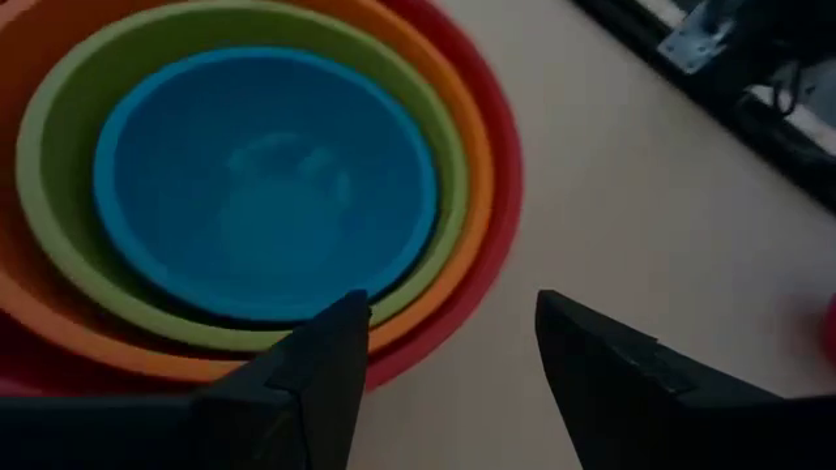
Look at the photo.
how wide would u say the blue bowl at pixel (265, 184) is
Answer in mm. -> Maybe 157mm.
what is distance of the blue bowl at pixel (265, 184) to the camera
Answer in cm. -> 25.3cm, roughly.
